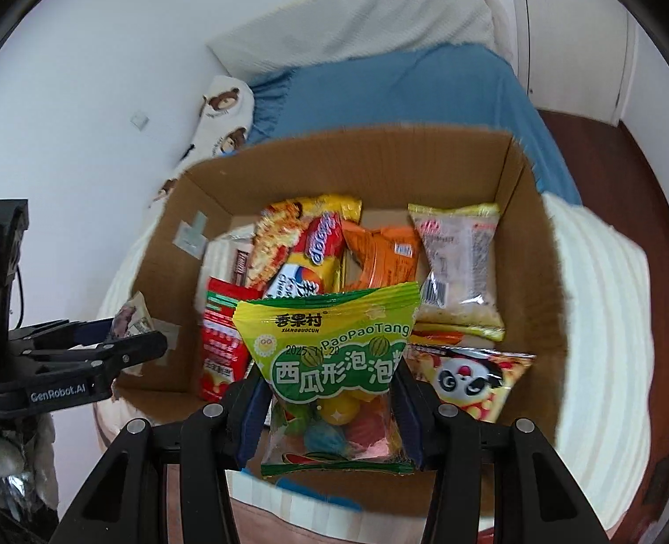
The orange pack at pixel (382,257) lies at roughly 0.243 m from the camera.
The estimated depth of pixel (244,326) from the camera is 0.092 m.
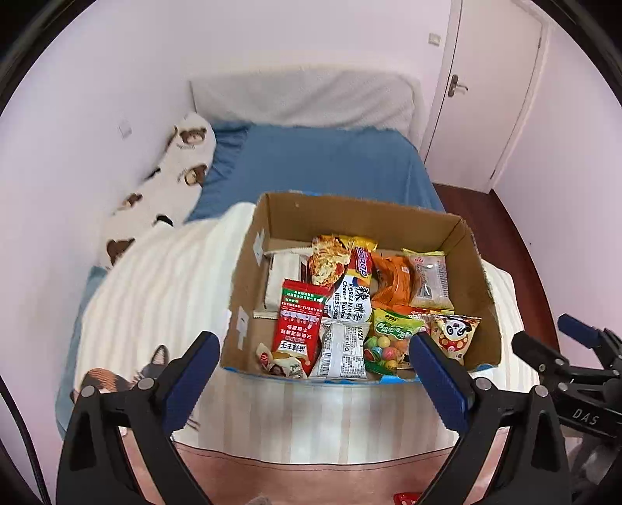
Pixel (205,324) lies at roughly 0.320 m from the camera.
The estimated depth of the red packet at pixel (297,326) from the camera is 0.297 m.
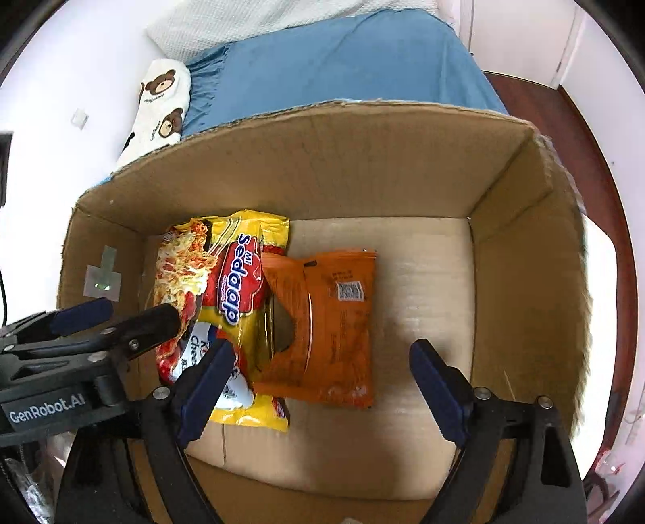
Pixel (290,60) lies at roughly 0.621 m from the camera.
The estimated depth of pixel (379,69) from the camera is 0.517 m.
